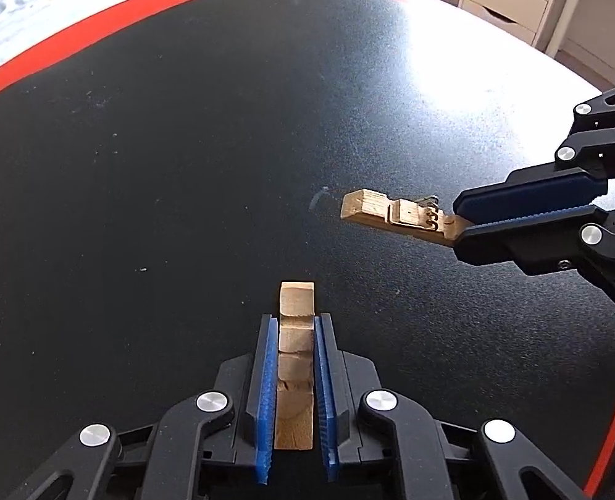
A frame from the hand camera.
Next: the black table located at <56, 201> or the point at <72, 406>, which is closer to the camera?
the point at <72, 406>
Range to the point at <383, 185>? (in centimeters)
18.3 centimetres
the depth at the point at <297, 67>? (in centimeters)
23.6 centimetres
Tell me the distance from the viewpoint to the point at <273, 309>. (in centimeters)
14.6 centimetres
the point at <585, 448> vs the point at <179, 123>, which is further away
the point at <179, 123>
